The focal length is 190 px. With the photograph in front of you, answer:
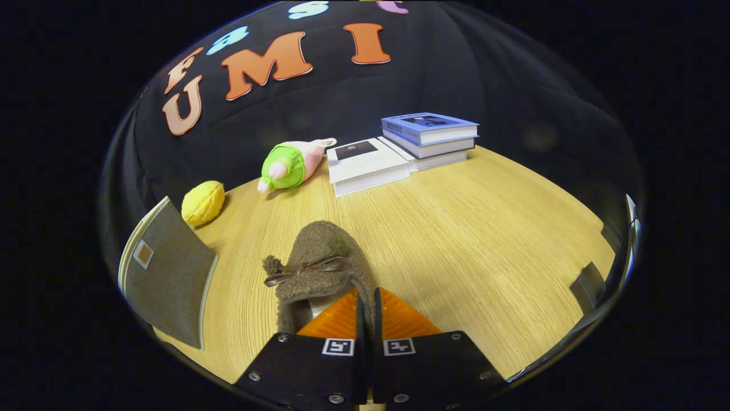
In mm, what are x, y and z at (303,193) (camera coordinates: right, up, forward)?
(-150, 51, 403)

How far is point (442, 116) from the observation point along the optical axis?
39.6 cm

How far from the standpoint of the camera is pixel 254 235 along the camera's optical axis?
309mm

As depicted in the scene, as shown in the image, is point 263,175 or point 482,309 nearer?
point 482,309

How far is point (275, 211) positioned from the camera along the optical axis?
14.34 inches

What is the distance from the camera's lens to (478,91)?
1.810 ft

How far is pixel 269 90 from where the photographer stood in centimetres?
46.4

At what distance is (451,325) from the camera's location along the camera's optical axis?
125 millimetres

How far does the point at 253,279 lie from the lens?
0.217 metres

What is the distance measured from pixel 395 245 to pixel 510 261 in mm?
144

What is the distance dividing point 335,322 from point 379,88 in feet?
2.562

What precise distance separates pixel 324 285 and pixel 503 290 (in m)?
0.170

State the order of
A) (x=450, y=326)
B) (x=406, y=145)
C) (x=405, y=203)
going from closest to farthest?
(x=450, y=326)
(x=405, y=203)
(x=406, y=145)

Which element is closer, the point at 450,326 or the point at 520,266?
the point at 450,326

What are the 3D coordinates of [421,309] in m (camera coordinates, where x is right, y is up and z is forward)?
(0.047, -0.102, 0.147)

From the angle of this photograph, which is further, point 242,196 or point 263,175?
point 242,196

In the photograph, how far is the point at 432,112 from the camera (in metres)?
0.660

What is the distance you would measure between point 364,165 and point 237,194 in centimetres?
45.6

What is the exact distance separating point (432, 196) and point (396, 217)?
7.8 cm

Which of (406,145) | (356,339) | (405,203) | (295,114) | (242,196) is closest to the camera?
(356,339)

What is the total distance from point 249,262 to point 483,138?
997 millimetres

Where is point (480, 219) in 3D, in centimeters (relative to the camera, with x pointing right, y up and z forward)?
(15.4, -1.0, 22.9)

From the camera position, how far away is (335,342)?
0.065 m
